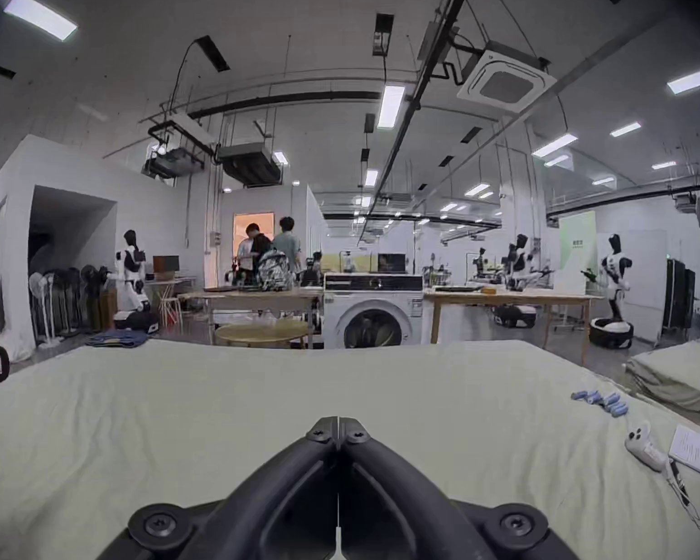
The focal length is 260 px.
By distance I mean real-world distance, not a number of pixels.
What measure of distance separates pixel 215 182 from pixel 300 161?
11.983 ft

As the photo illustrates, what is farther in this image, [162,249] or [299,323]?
[162,249]

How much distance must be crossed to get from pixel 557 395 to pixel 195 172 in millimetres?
7169

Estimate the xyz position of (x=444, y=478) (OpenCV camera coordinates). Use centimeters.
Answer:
(15.0, 29.7, 29.8)

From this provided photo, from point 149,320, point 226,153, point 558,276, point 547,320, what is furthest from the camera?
point 226,153

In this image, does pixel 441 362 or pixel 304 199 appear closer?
pixel 441 362

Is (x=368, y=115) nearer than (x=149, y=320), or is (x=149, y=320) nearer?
(x=149, y=320)

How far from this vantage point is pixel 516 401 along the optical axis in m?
0.50

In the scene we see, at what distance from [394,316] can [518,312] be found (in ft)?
10.72

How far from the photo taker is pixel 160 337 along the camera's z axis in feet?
9.50

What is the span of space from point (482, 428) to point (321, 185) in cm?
935.0

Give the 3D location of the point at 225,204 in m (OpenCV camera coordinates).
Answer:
(-3.239, -2.075, 6.149)

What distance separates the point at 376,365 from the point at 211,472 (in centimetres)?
59.5

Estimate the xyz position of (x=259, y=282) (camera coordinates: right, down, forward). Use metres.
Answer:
(-0.624, 0.010, 1.716)

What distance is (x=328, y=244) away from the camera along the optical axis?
8309 mm

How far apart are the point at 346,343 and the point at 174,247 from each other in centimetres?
563.7

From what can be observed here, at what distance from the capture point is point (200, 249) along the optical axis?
547.2cm

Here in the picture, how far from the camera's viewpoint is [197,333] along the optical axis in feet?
10.63

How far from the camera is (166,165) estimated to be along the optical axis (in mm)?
4450

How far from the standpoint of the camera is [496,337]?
133.95 inches

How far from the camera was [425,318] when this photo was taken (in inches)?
61.11

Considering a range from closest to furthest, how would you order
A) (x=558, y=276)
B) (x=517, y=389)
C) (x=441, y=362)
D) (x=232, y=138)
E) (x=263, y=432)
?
(x=263, y=432), (x=517, y=389), (x=441, y=362), (x=558, y=276), (x=232, y=138)

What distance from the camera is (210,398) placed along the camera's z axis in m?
0.52
